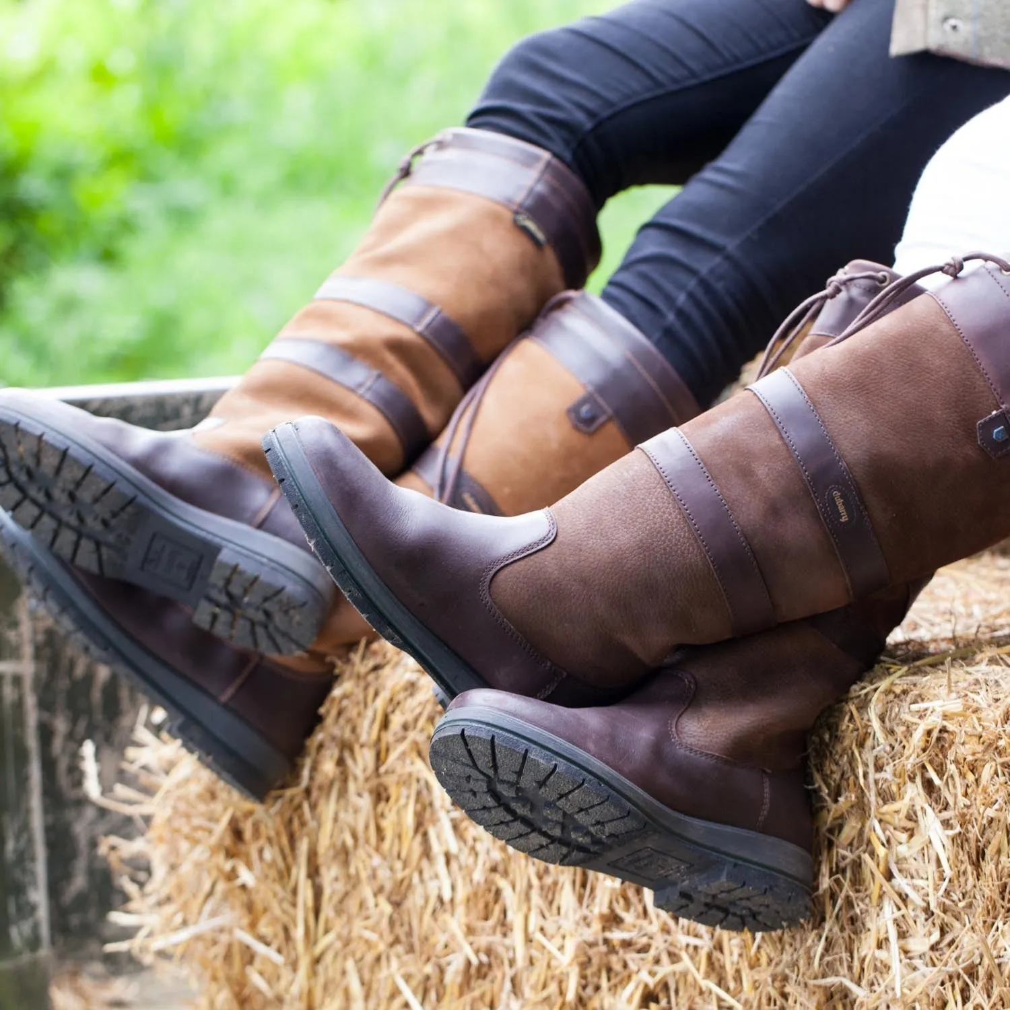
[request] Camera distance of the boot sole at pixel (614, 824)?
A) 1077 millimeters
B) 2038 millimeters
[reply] A)
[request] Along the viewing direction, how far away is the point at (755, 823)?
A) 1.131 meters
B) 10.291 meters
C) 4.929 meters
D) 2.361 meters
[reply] A)
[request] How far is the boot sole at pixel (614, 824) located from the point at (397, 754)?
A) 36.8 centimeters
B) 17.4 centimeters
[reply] A)
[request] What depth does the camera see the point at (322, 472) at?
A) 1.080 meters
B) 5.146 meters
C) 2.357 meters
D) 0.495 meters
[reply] A)
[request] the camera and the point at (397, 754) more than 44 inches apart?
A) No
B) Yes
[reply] B)
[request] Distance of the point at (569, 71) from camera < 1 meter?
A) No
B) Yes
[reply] A)
